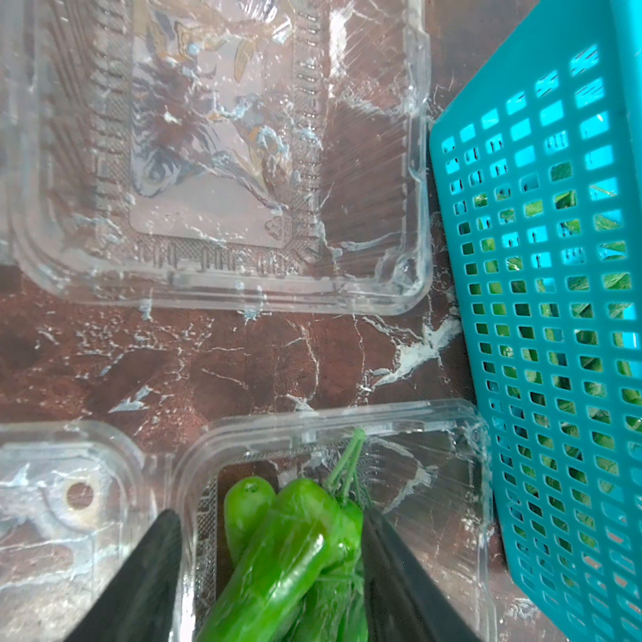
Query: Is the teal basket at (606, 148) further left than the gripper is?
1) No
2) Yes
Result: 1
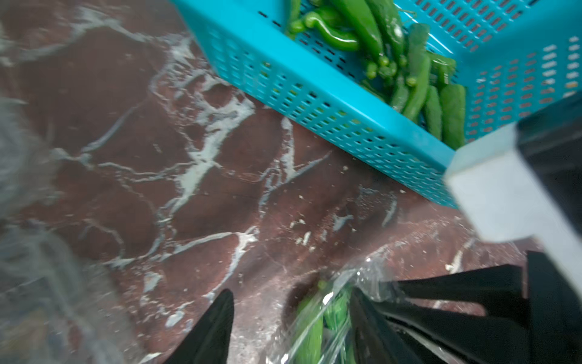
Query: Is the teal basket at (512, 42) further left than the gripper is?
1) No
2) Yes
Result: 1
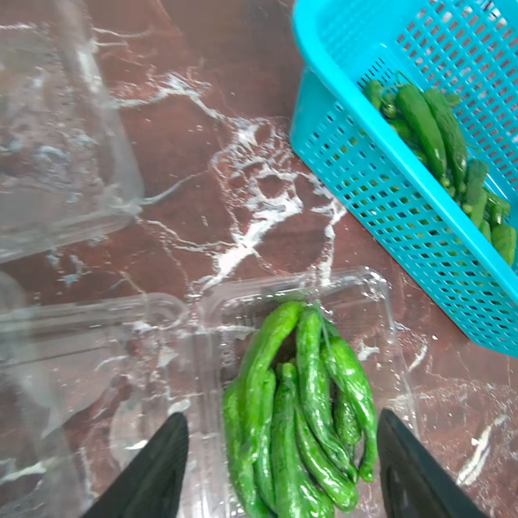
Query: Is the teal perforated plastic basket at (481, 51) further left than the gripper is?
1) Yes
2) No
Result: 2
